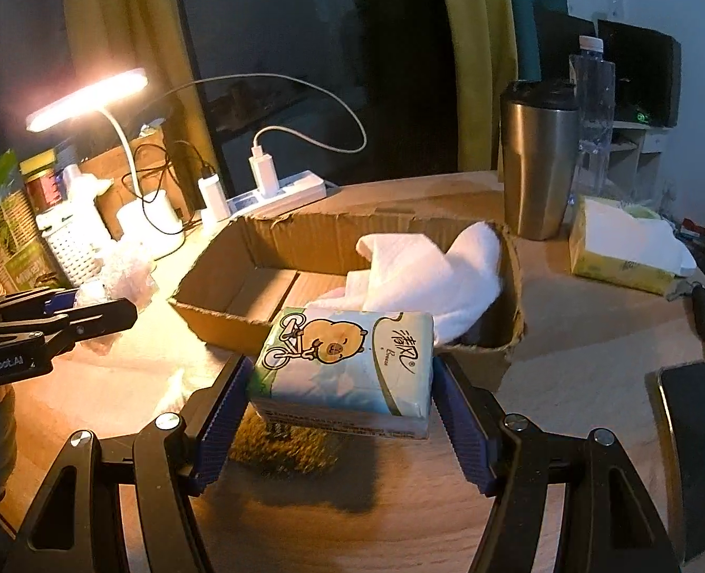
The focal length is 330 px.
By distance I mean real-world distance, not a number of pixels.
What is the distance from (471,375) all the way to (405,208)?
28.4 cm

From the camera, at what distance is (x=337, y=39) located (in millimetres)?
695

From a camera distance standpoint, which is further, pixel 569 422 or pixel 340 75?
pixel 340 75

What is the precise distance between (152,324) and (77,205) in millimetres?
238

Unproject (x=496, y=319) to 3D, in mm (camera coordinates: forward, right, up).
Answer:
(218, 104, -24)

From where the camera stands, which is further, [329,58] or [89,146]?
[329,58]

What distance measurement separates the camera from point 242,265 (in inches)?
13.17

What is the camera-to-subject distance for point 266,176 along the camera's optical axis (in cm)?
44.3

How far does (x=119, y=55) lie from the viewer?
37.0 cm

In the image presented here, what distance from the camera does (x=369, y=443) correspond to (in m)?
0.197

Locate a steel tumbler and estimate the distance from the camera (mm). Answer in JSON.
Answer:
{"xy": [536, 158], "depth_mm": 263}

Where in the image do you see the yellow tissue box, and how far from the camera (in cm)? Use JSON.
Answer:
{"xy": [620, 248], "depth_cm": 22.1}

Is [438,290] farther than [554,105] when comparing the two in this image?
No

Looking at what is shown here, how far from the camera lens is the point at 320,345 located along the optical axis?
11.5 cm

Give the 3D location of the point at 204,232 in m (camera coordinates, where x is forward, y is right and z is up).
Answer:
(0.456, -0.226, 0.082)

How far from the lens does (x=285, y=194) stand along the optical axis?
1.475 ft

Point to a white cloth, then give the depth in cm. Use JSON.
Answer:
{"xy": [430, 269], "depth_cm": 18.7}

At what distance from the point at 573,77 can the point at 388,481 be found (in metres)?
0.447

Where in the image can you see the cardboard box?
[346, 264]

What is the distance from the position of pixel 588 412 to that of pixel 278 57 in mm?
897

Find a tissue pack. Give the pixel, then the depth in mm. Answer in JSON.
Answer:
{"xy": [346, 359], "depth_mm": 109}

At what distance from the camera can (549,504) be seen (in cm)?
13.7
